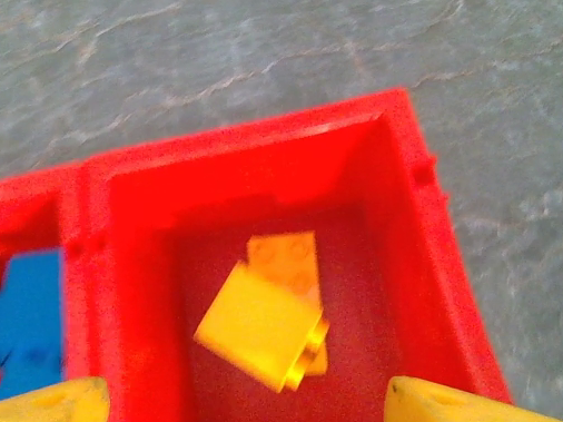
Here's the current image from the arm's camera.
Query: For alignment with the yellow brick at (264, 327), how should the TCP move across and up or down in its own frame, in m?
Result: 0.006 right / 0.031 down
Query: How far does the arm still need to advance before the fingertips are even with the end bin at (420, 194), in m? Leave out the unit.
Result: 0.063
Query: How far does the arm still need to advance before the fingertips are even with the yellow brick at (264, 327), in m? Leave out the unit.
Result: 0.063
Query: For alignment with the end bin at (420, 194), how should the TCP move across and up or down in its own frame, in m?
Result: 0.056 right / 0.023 up
